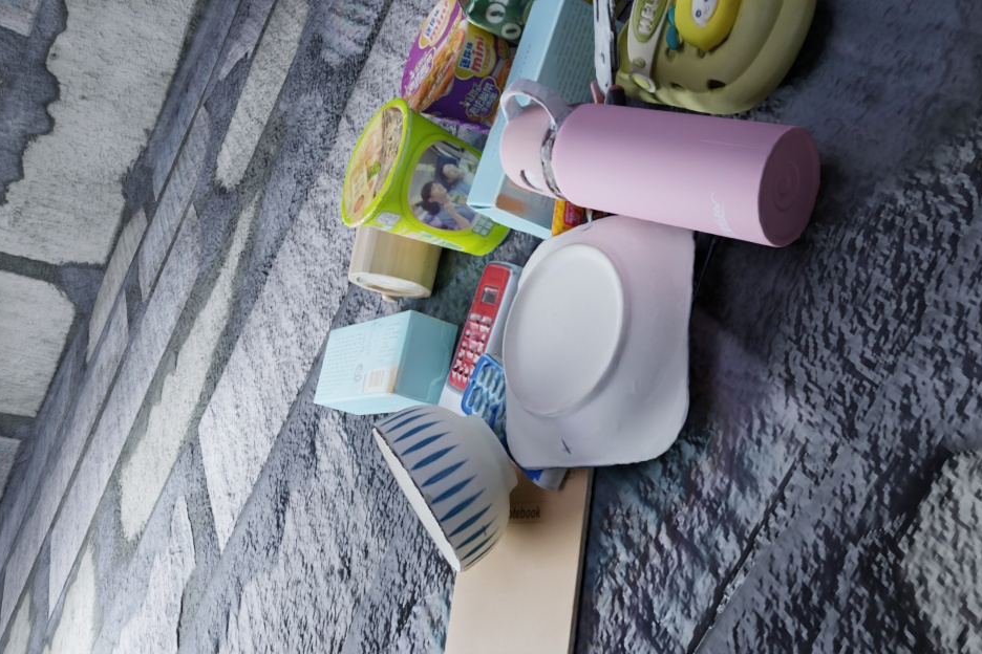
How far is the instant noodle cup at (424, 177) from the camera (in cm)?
80.6
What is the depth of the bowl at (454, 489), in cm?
65.7
